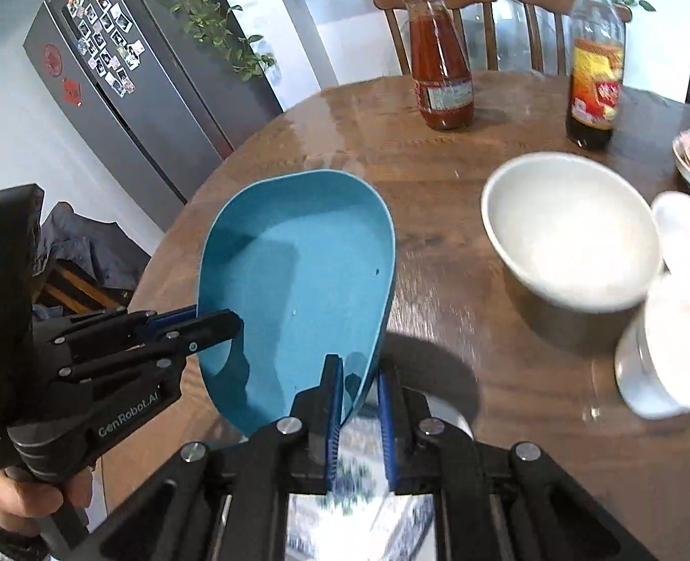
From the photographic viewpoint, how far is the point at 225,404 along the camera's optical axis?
158 millimetres

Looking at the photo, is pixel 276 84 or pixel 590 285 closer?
pixel 590 285

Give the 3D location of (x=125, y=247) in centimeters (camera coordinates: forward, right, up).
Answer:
(80.6, -68.3, 10.5)

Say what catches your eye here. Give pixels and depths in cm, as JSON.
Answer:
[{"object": "large white bowl", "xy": [571, 233], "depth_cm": 21.0}, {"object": "blue-and-white patterned dish", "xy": [360, 536], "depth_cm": 14.7}]

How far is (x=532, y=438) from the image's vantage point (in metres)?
0.155

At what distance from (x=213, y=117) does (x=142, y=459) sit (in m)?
1.167

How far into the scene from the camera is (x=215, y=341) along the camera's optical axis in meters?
0.162

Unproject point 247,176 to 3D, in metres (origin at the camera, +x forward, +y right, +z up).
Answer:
(0.440, -0.147, 0.155)

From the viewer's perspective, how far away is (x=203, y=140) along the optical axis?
103.4cm

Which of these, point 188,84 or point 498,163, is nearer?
point 498,163

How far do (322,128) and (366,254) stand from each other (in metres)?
0.381

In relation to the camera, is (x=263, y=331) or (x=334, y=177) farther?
(x=263, y=331)

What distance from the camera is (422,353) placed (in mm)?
213

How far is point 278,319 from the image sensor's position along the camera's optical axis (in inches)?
6.61

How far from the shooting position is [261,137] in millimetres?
511

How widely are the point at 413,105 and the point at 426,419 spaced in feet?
1.492

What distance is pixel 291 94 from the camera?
1.242 m

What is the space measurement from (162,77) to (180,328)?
112.7 cm
